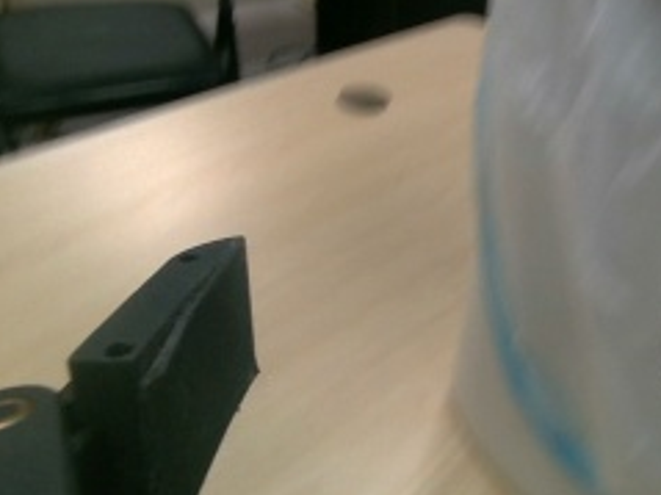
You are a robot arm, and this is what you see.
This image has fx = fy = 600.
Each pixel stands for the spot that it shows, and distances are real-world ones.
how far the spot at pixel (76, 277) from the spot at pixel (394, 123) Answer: 28.0cm or so.
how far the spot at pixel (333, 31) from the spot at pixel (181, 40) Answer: 69.0cm or so.
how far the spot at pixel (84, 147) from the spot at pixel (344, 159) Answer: 19.8cm or so.
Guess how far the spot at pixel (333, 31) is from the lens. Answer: It's 179.4cm away.
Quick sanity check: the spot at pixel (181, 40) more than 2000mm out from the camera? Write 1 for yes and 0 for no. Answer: 0
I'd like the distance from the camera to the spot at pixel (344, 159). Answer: Somewhere near 47.7cm.
